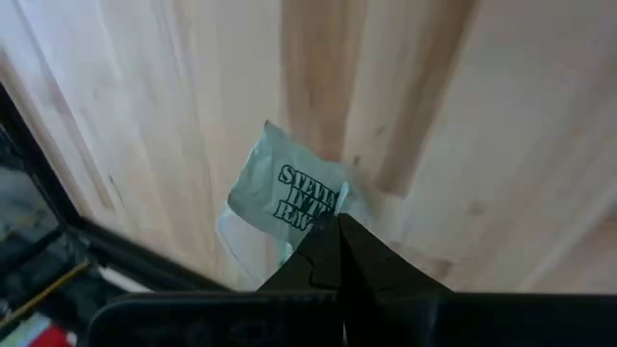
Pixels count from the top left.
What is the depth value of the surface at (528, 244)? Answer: 7.1 inches.
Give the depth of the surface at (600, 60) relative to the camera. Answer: 4.8 inches.
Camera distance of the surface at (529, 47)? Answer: 5.0 inches.
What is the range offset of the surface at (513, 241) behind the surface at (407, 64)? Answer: 1.2 inches.
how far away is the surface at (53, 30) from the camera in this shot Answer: 9.5 inches.
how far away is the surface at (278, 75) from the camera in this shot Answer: 7.2 inches.
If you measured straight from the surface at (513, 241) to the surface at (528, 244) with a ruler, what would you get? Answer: 0.3 inches.
